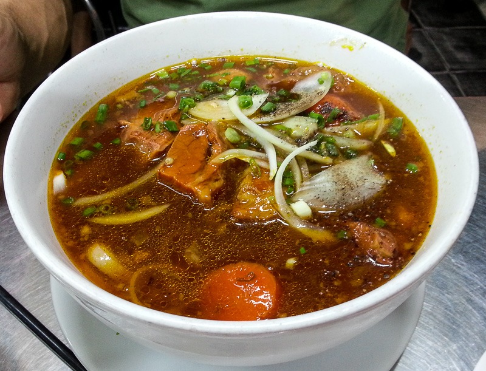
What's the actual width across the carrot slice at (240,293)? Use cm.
~3.0 centimetres
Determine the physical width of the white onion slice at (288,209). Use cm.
~0.5 centimetres
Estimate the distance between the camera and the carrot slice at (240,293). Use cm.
~25.7 centimetres
